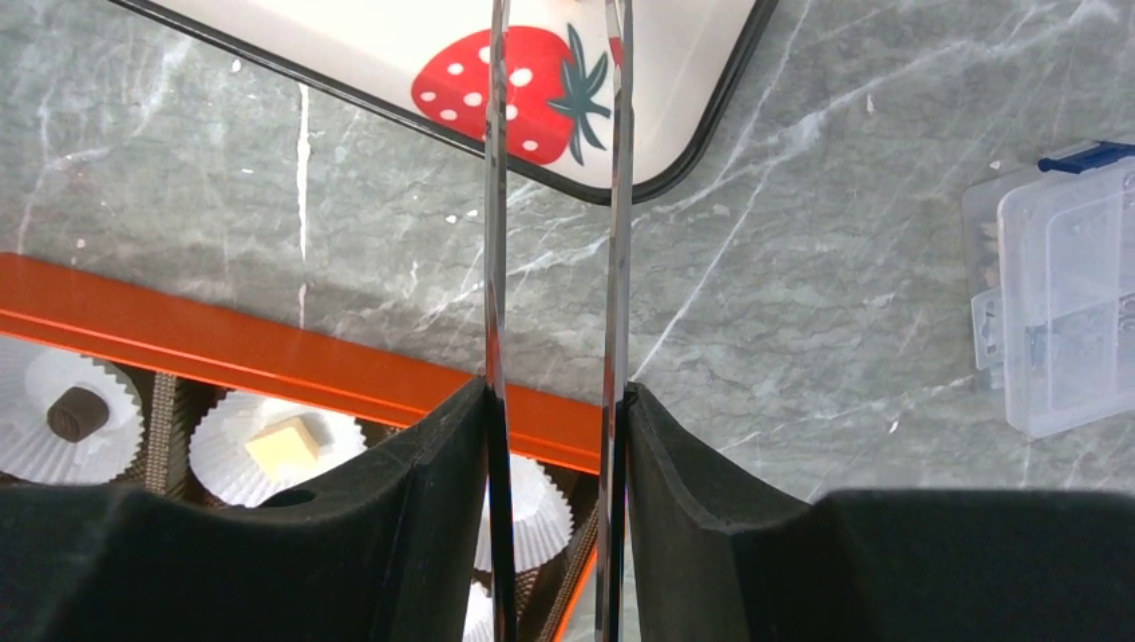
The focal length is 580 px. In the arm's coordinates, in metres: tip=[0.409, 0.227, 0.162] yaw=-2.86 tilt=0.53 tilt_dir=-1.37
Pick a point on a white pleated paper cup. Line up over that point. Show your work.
White pleated paper cup: pixel (44, 371)
Spot straight below the gripper: (553, 254)
Offset right in the image ≈ -0.254 m
Offset up in the image ≈ -0.053 m
Image right, in the arm's axes = (cos(yaw), sin(yaw)) = (cos(-2.86), sin(-2.86)) = (-0.961, -0.278)
Image up, in the arm's axes = (-sin(yaw), cos(yaw)) = (0.278, -0.961)
Move = offset right × image right + offset up × image up = -0.254 × (-0.961, -0.278) + (-0.053) × (0.278, -0.961) = (0.229, 0.122) m
New position = tip + move = (0.409, 0.227) + (0.229, 0.122) = (0.638, 0.349) m
Distance to move = √(0.229² + 0.122²) = 0.259 m
Lined up to begin with (within 0.02 m)? 0.259 ≥ 0.02, so no
